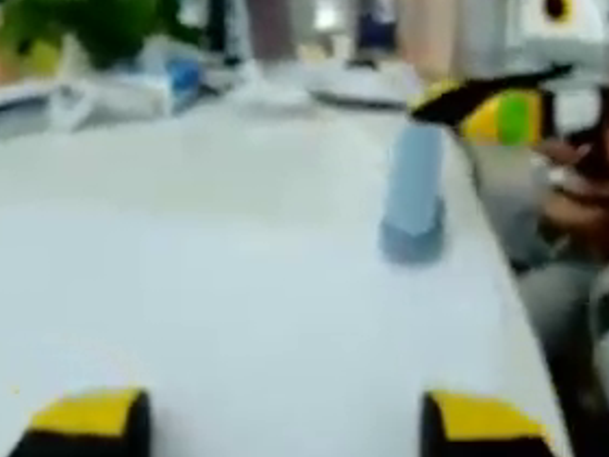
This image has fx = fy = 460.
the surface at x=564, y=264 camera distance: 69.0 cm.
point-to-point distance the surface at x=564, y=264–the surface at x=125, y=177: 68.1 cm.
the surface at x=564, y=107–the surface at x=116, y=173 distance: 31.9 cm.
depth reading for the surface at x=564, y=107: 24.2 cm.
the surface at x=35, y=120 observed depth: 50.9 cm.
